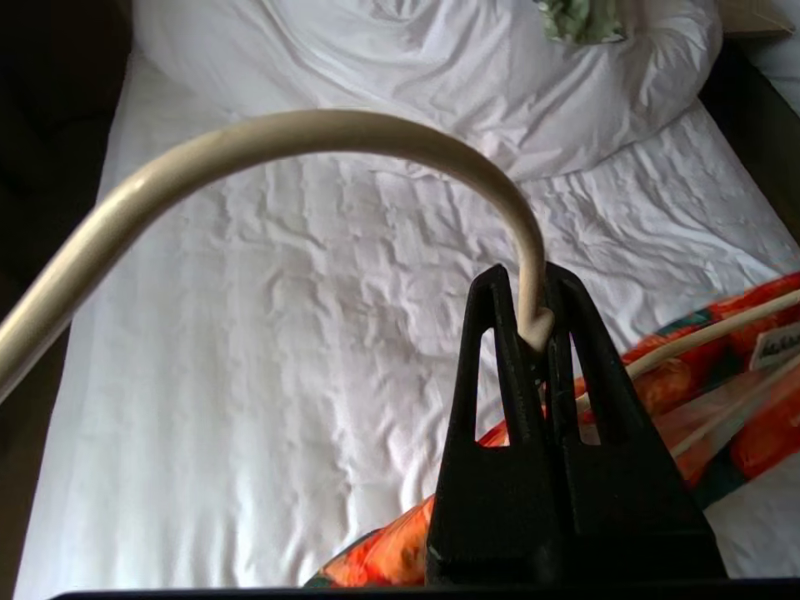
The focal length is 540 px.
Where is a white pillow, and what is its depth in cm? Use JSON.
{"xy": [453, 65], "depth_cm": 86.5}
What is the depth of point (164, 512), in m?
0.640
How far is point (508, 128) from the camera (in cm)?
93.1
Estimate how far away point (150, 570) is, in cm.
60.4
